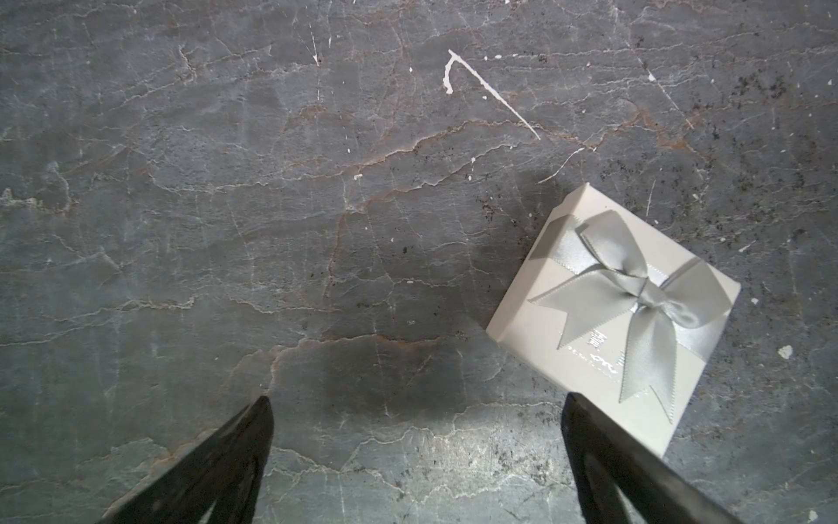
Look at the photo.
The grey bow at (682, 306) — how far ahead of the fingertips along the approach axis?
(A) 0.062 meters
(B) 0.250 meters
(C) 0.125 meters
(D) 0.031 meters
D
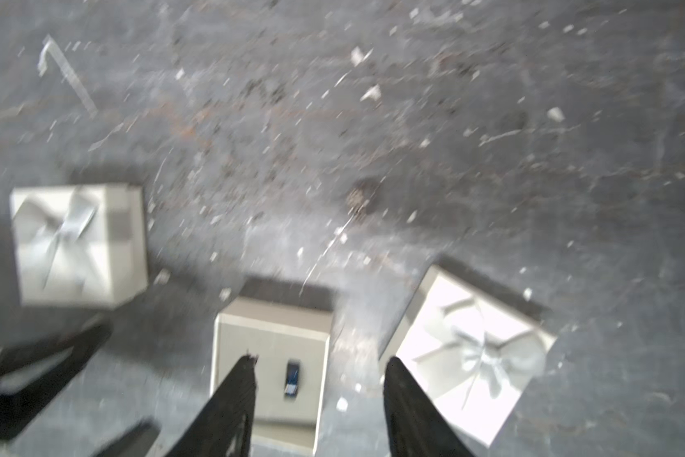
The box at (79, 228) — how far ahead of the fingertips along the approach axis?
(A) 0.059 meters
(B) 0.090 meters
B
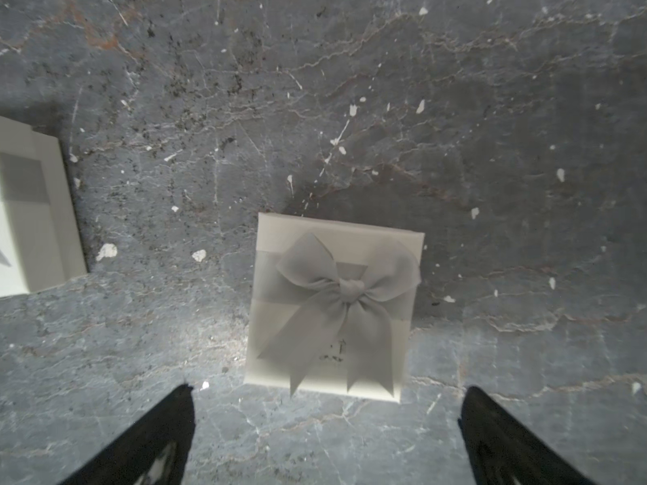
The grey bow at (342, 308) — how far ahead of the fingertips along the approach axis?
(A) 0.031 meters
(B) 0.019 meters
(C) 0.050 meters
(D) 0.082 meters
A
